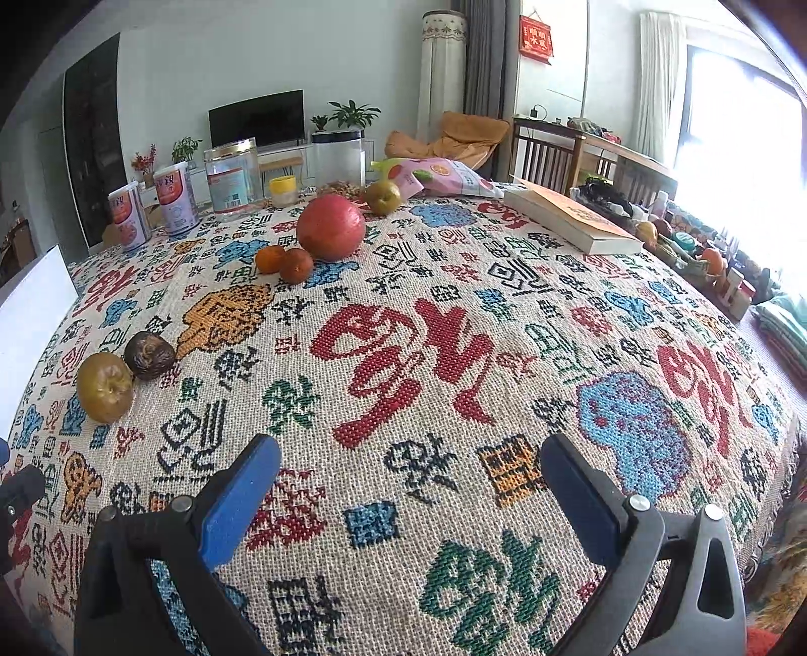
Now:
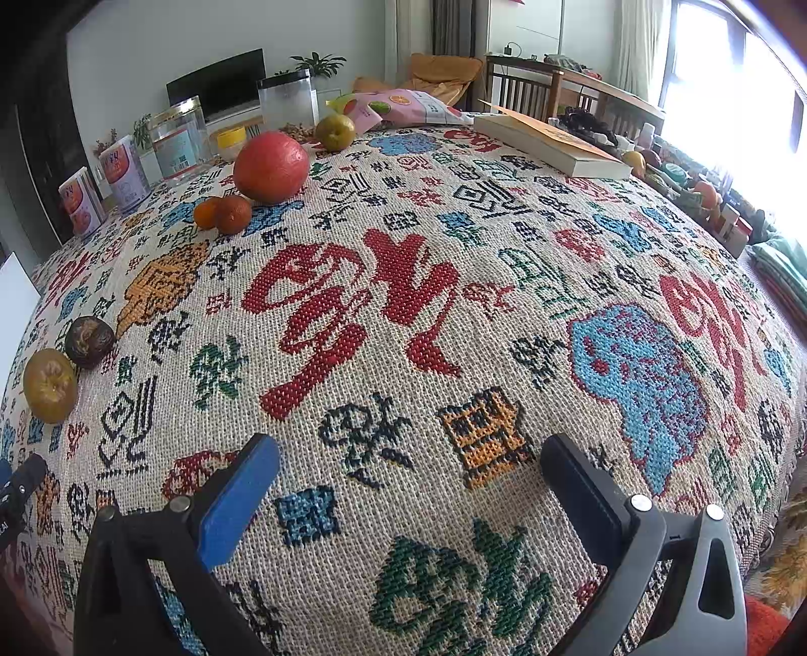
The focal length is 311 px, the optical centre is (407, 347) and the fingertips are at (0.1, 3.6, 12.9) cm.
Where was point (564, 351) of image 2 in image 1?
[573, 409]
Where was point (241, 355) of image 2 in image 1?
[314, 393]
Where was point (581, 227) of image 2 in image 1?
[594, 305]
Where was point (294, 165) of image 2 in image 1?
[355, 230]
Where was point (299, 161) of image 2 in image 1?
[358, 226]
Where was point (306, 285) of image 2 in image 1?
[369, 342]
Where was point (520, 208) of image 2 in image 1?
[544, 286]
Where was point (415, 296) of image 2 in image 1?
[459, 360]
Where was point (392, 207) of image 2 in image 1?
[437, 279]
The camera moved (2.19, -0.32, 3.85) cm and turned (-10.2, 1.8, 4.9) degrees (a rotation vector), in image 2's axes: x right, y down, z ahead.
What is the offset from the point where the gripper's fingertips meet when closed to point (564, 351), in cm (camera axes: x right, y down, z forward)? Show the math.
Same point in image 1: (573, 409)
Lens distortion: too large to triangulate
Depth by eye ≈ 13.7 cm
Right of the camera ≈ 7.6 cm
Down from the camera ≈ 0.2 cm
From the fingertips = (right, down, depth) − fingertips = (7.6, 0.2, 13.7) − (0.1, 3.6, 12.9) = (7.5, -3.4, 0.8) cm
Would closing now pinch that exact spot? no
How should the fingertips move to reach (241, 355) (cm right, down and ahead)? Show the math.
Same point in image 1: (314, 393)
Lens distortion: too large to triangulate
Depth by eye ≈ 13.7 cm
Right of the camera ≈ -8.1 cm
Down from the camera ≈ 0.4 cm
From the fingertips = (right, down, depth) − fingertips = (-8.1, 0.4, 13.7) − (0.1, 3.6, 12.9) = (-8.2, -3.2, 0.8) cm
Would closing now pinch that exact spot? no
